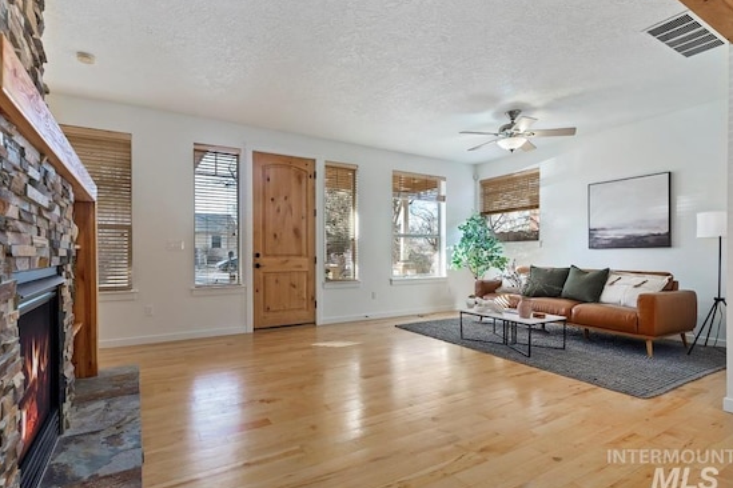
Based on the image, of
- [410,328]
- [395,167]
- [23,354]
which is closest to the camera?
[23,354]

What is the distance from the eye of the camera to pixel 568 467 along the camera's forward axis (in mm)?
1886

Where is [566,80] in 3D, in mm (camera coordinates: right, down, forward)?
(1841, -1512, 3694)

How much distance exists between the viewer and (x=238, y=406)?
2.52 metres

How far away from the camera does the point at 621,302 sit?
4.45 m

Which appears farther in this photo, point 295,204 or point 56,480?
point 295,204

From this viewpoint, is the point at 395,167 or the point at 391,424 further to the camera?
the point at 395,167

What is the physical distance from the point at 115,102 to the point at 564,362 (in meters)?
5.21

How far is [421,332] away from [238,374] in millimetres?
2436

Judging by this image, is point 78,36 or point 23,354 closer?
point 23,354

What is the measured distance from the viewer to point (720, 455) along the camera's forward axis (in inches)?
80.3

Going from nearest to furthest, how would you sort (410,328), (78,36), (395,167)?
(78,36), (410,328), (395,167)

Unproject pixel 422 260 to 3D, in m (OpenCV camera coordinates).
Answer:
(0.94, 0.29, 6.65)

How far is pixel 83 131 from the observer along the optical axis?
12.7 feet

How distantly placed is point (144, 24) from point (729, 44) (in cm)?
386

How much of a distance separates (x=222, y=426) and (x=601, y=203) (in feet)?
17.5

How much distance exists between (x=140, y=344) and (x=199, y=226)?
58.5 inches

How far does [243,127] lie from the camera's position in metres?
4.81

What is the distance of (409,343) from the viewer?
14.3ft

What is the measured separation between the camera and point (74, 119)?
3.83m

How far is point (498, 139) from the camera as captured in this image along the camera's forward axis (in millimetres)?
4701

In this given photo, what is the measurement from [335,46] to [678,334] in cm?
448

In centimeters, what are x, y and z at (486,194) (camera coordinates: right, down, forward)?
(212, -89, 703)
